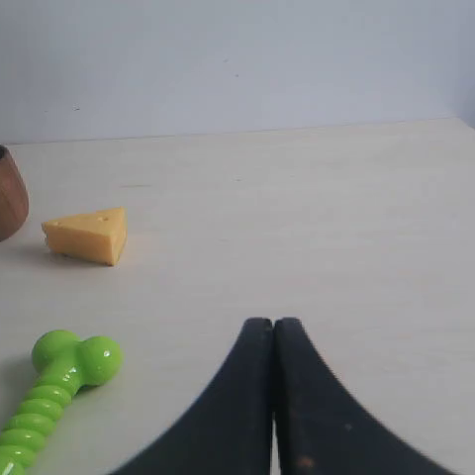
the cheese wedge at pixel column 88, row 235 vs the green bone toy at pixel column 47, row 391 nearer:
green bone toy
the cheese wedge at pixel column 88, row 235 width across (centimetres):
4.2
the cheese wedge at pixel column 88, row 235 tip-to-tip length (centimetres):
7.0
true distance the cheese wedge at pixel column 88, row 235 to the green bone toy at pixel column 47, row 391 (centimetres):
15.8
